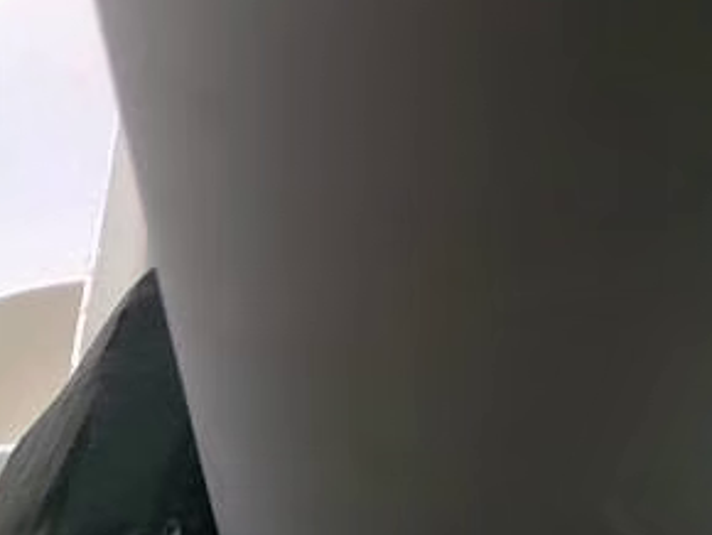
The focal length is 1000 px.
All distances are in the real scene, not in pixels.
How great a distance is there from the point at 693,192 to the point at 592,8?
0.011m

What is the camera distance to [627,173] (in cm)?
4.7

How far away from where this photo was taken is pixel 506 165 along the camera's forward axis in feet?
0.158

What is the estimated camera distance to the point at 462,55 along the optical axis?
1.78 inches

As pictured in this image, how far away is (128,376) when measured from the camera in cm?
6.8

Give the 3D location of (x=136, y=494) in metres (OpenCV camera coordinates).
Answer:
(-0.013, 0.013, 0.061)

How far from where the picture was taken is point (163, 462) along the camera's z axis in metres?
0.062

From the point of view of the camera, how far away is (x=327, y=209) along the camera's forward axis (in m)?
0.052

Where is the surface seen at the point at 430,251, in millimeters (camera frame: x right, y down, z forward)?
(4, -1, 52)

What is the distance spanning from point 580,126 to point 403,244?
11 millimetres

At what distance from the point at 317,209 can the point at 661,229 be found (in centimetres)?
1.8

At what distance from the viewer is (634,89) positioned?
0.147ft

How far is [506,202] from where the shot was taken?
49mm

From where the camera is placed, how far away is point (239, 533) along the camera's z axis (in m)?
0.063

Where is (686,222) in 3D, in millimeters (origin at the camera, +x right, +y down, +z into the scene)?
(16, -2, 49)
